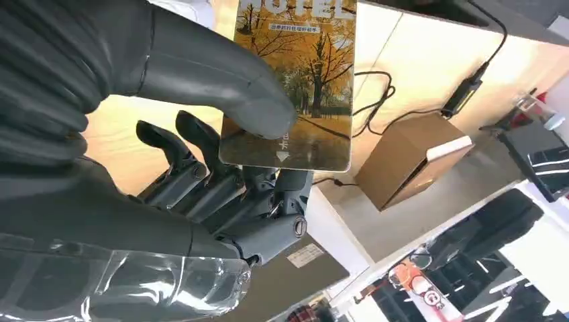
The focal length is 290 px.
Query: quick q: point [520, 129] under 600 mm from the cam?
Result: No
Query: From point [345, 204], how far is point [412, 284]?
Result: It's about 314 mm.
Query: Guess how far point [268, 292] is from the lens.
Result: Maybe 410 mm.
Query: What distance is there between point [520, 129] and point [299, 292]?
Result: That's roughly 1199 mm.
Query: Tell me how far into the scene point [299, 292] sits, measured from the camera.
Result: Around 415 mm.
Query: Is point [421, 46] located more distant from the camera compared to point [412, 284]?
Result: No
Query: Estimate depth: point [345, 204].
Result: About 959 mm from the camera.
